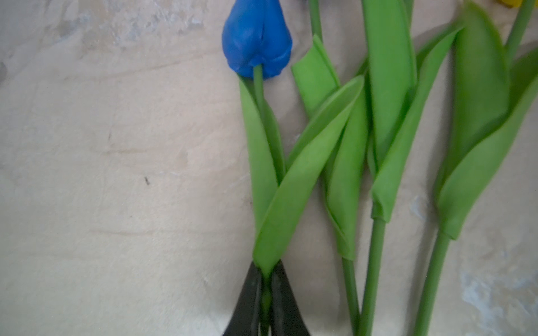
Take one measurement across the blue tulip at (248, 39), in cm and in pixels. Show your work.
Real size ≈ 3.3 cm
Edges: (222, 39), (292, 39)
Size in the image = 292 − 222 = 70 px
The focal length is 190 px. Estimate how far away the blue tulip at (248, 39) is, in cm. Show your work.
Distance = focal length × real size / size in the image = 190 × 3.3 / 70 = 9.0 cm
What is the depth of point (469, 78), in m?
0.094
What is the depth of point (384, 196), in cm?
8.2
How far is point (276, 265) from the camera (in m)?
0.086
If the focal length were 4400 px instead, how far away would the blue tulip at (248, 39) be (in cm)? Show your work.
Distance = focal length × real size / size in the image = 4400 × 3.3 / 70 = 207.4 cm
